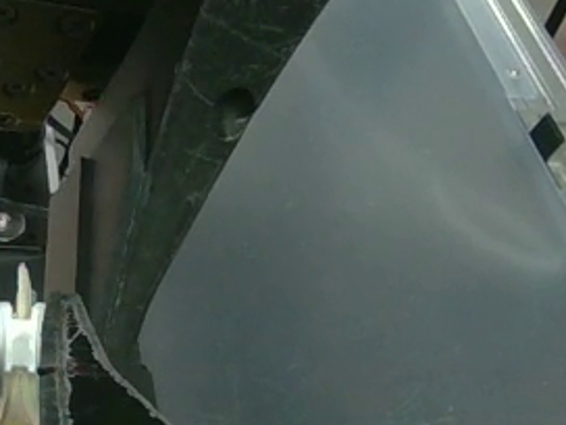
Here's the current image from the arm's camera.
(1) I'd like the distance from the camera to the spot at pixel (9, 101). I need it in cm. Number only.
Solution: 19
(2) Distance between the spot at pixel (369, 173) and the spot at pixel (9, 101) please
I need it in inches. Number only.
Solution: 22
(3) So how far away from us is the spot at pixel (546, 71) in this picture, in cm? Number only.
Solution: 91
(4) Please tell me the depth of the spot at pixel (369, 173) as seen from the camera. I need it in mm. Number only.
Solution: 736
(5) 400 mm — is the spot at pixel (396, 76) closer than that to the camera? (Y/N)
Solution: N
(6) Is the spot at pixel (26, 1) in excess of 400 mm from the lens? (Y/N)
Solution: N
